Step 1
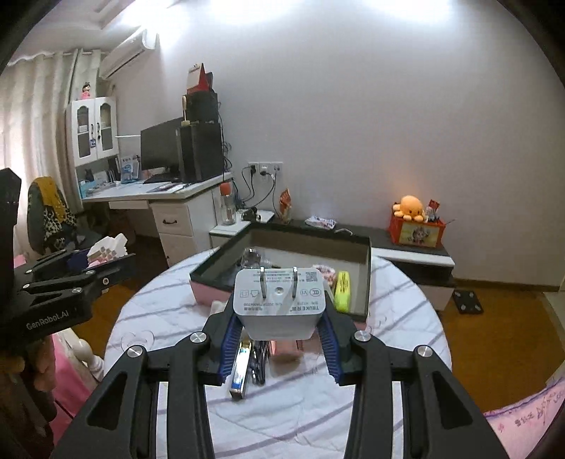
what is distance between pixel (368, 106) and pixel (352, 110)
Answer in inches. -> 4.1
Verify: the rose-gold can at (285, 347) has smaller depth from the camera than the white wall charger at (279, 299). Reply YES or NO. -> NO
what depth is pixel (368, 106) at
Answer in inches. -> 39.7
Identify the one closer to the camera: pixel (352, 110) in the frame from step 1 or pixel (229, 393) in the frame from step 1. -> pixel (229, 393) in the frame from step 1
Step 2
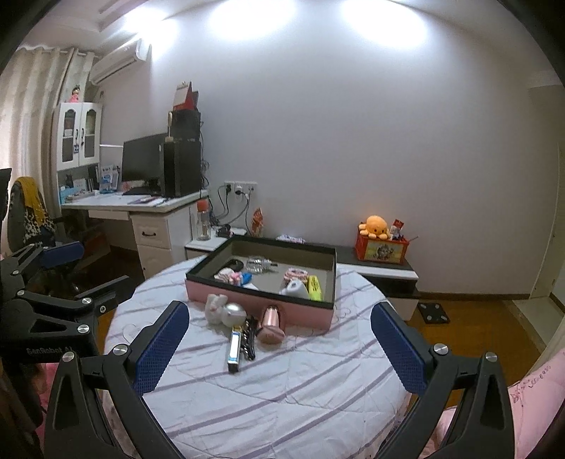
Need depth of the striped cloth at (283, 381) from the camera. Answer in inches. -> 9.6
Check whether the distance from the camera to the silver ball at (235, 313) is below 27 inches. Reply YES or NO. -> YES
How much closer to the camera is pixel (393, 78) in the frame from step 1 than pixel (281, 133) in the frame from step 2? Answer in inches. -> 16.8
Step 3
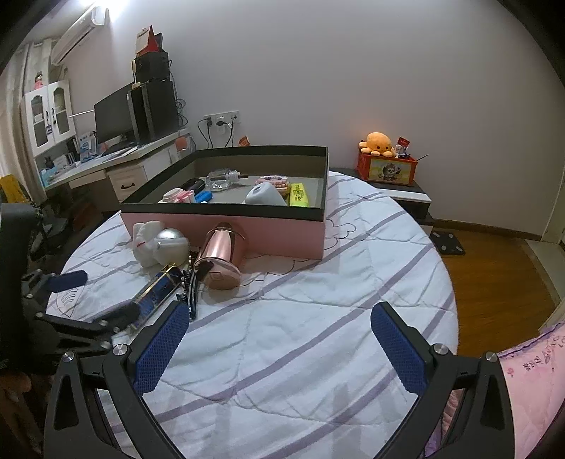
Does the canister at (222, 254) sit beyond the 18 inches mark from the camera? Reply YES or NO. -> NO
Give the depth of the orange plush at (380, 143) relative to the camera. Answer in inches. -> 37.6
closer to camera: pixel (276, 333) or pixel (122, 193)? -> pixel (276, 333)
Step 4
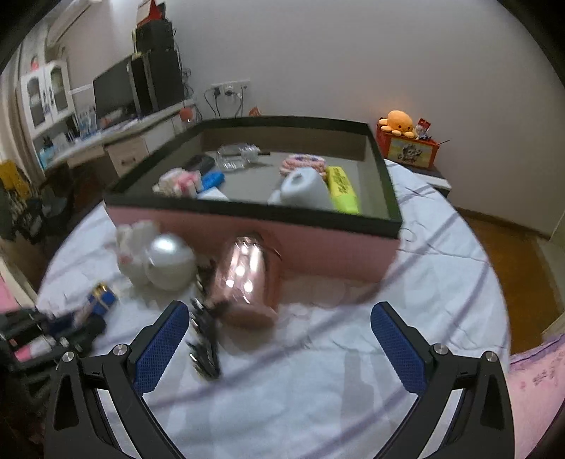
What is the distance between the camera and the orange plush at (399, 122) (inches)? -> 31.8
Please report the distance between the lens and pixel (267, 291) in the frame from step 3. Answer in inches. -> 7.5
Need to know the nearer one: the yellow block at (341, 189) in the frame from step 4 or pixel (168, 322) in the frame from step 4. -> pixel (168, 322) in the frame from step 4
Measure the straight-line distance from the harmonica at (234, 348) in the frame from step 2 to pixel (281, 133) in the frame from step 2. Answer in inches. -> 52.3
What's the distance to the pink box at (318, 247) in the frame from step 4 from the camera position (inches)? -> 5.5
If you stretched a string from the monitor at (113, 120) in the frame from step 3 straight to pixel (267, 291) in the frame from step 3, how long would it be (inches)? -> 67.4
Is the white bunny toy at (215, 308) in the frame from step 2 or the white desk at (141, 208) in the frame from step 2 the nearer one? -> white bunny toy
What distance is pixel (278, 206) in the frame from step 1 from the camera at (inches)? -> 57.8
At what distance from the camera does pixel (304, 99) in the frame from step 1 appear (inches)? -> 43.3
